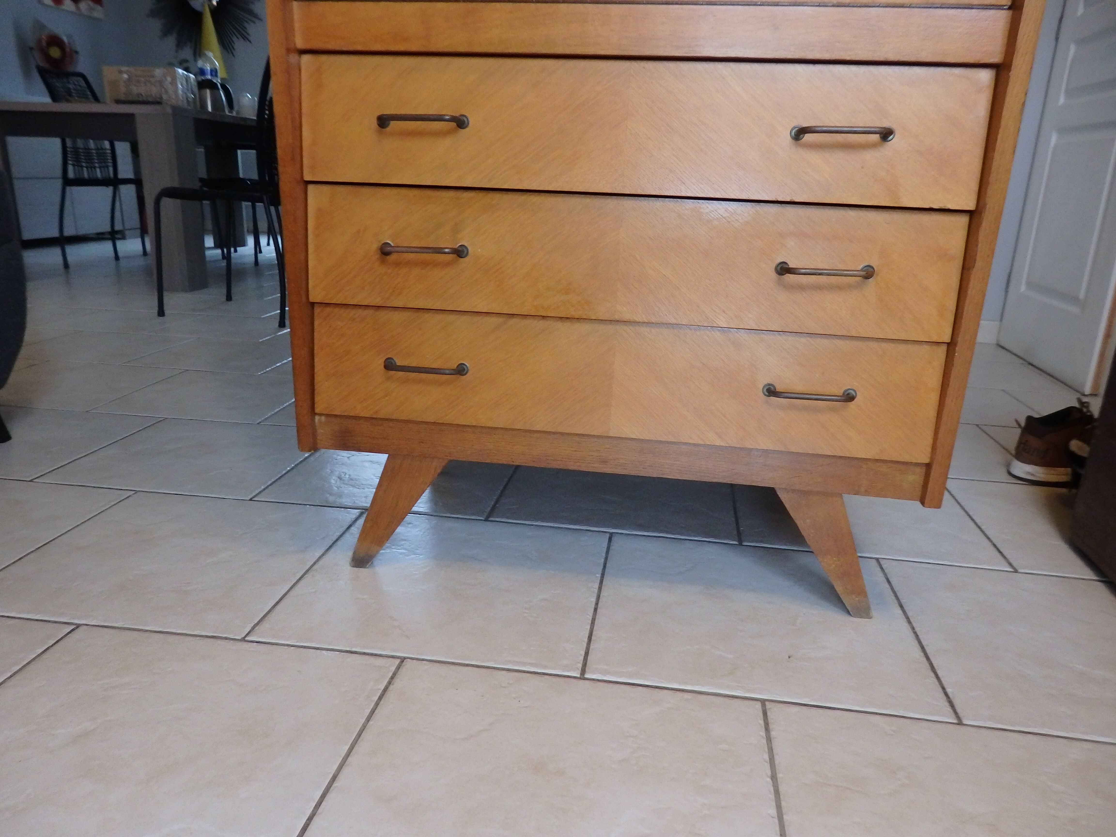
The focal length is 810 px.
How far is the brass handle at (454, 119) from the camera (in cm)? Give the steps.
Endpoints: (376, 120), (469, 121)
Actual size ~ 11.1 cm
Size in pixels = sqrt((469 - 376)**2 + (121 - 120)**2) = 93 px
Distance = focal length * actual size / size in pixels = 810 * 11.1 / 93 = 96.7 cm
